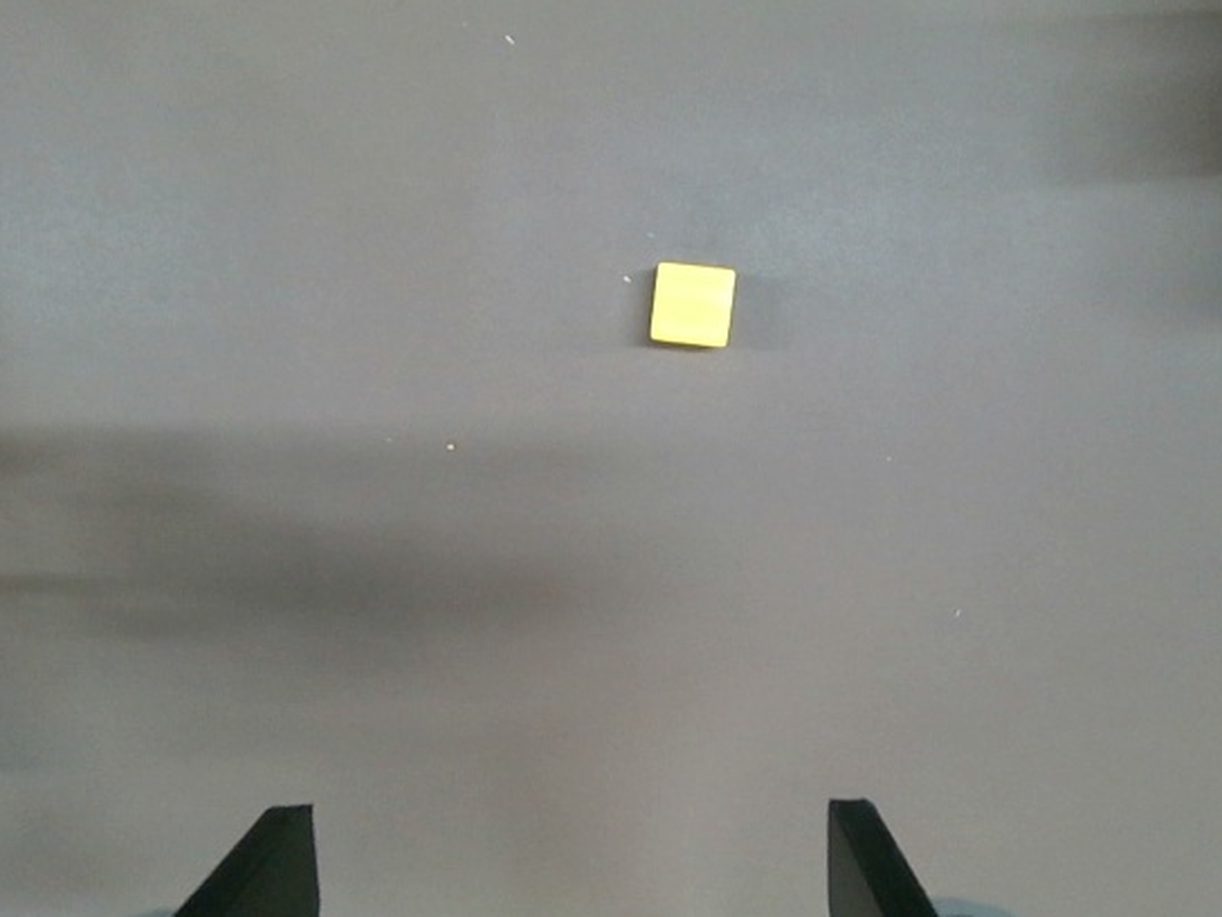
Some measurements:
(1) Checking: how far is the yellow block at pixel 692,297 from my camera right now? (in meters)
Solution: The camera is 0.557m from the yellow block at pixel 692,297.
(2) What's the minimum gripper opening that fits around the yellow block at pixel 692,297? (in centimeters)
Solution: About 4.9cm.
